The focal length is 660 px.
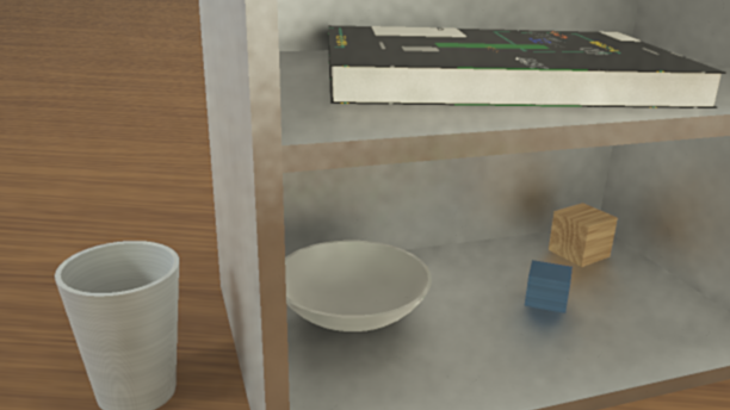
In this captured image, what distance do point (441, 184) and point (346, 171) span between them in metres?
0.10

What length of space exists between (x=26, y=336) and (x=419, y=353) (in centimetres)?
30.1

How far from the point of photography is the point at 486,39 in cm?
46.8

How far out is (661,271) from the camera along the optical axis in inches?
23.73

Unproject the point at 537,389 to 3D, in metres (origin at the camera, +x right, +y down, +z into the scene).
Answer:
(0.117, 0.125, 0.442)

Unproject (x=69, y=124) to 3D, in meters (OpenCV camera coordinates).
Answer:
(-0.456, -0.124, 1.037)

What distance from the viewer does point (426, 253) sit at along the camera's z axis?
627 mm

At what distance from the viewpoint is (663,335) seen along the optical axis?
0.50 metres

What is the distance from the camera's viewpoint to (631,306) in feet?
1.78

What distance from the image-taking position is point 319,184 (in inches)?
22.78

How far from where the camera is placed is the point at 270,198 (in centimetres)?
31.0

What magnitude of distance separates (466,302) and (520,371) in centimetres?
9.6

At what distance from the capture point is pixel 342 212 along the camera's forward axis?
1.957 feet

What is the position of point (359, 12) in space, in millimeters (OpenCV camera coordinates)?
(-4, -155, 532)

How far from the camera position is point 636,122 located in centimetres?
36.0
